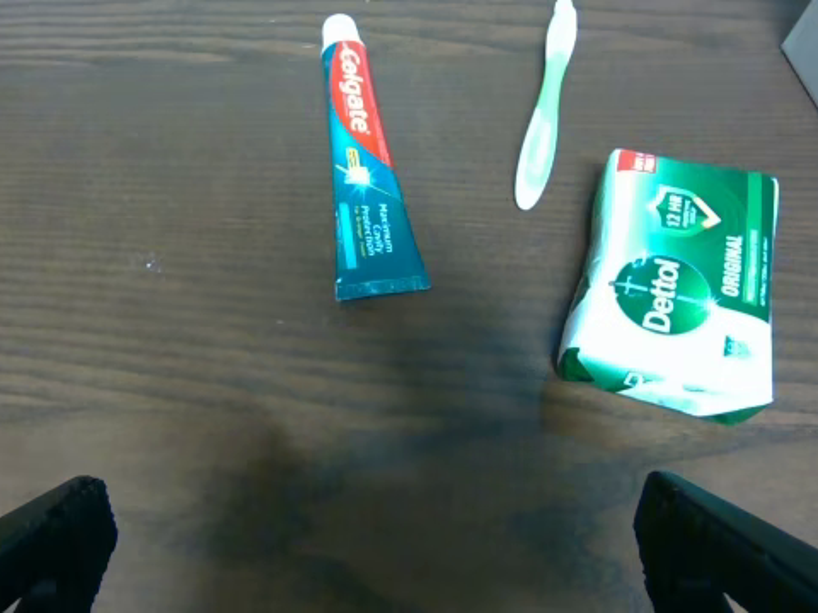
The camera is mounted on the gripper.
**If a line-scan sensor read this frame column by column starting from the left edge, which would it capture first, the toothpaste tube at pixel (x=380, y=266) or the toothbrush at pixel (x=539, y=143)?**
the toothpaste tube

**Does the left side of the frame lie nearer to the toothbrush at pixel (x=539, y=143) than the right side does?**
no

